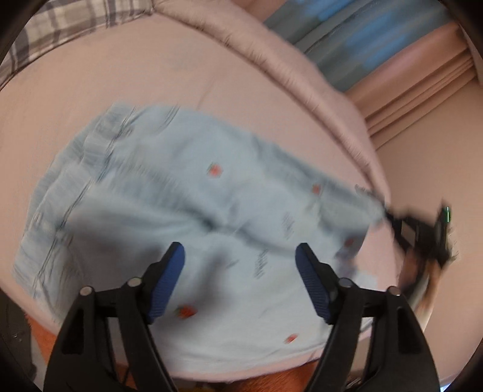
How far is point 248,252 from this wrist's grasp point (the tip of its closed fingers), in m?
0.08

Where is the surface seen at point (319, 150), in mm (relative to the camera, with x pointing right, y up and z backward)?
(224, 138, -494)

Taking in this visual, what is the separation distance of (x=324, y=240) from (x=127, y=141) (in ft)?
1.06

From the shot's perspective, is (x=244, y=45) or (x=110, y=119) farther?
(x=244, y=45)

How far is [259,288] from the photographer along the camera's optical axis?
0.19 metres

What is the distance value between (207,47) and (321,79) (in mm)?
809

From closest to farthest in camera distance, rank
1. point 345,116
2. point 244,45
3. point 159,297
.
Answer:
point 159,297
point 244,45
point 345,116

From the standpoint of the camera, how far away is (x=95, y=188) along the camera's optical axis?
129 millimetres

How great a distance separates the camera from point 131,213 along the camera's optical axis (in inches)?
5.60

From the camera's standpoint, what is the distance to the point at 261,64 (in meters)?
0.51

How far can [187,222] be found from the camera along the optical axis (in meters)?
0.17

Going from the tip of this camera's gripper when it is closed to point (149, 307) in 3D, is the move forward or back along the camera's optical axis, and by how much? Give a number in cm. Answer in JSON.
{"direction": "back", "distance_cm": 7.2}

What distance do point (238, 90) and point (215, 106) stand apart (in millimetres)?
115

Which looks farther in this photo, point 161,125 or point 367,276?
point 367,276

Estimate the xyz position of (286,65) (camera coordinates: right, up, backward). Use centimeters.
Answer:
(15.4, 46.5, -51.4)

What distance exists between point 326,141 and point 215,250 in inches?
21.98

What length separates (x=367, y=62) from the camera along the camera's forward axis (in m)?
0.86

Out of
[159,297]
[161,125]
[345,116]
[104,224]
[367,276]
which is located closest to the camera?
[159,297]

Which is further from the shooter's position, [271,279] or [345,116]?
[345,116]

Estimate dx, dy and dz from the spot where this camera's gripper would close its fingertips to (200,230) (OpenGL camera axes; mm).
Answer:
(-41, 3, -50)

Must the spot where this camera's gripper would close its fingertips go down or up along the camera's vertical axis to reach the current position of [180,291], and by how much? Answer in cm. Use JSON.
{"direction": "down", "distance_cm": 4.8}

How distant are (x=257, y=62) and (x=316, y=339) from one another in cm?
74.3

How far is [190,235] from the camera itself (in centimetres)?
17.2

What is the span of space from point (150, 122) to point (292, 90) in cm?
53.8

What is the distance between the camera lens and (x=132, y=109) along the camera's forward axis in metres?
0.19

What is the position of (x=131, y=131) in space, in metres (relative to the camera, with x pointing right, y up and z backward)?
(-0.128, 0.077, -0.176)

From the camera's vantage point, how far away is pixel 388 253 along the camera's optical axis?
2.099 feet
